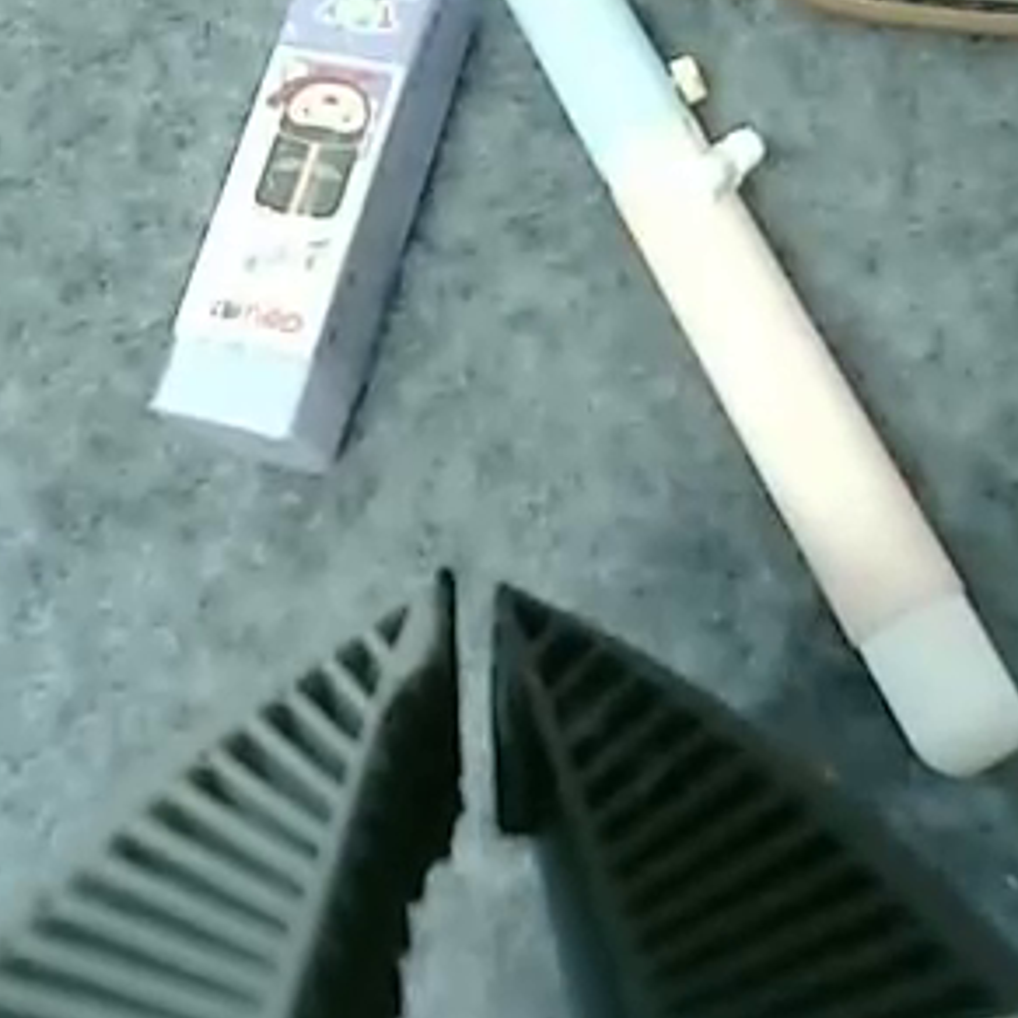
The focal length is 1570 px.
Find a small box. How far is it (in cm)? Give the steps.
Position in the image: (285, 295)
Endpoints: (236, 161), (410, 214)
Apparent size = sqrt((410 - 236)^2 + (214 - 161)^2) = 182 px
Actual size ≈ 1.9 cm
Distance from the camera = focal length * actual size / apparent size = 1570 * 1.9 / 182 = 16.4 cm
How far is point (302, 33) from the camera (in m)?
0.167
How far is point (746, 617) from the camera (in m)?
0.155
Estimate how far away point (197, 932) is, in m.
0.089
